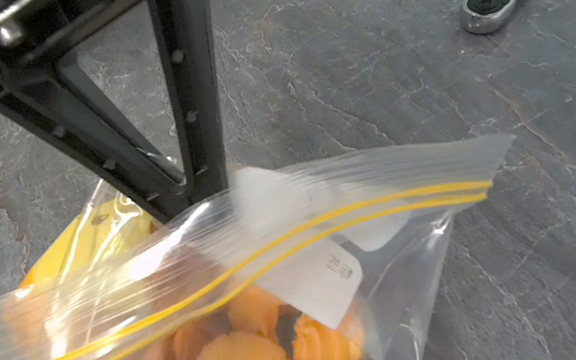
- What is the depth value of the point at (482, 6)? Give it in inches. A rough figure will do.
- About 14 in.
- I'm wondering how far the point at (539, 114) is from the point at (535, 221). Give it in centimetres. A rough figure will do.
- About 8 cm.
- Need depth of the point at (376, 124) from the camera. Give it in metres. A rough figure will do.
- About 0.30 m.
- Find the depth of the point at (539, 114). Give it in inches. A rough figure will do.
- About 12 in.
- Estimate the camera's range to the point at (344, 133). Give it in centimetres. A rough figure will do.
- About 30 cm.
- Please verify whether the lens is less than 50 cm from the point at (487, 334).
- Yes.
